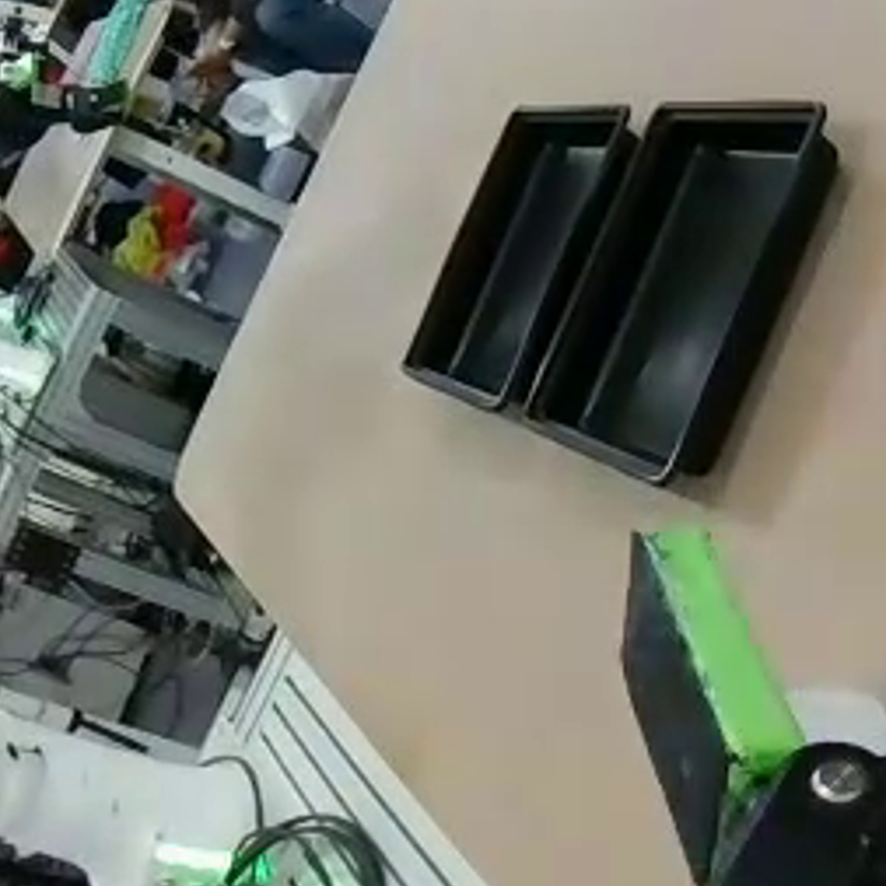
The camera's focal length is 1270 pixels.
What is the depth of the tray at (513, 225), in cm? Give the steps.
True size ≈ 19.0 cm
Edge pixels: (456, 393), (582, 108)
Size in pixels = √((582 − 456)² + (393 − 108)²) = 312 px
Depth = focal length × true size / size in pixels = 1270 × 19.0 / 312 = 77.3 cm
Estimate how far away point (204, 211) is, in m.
4.550
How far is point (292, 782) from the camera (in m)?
1.039
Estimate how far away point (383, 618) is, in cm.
75.2
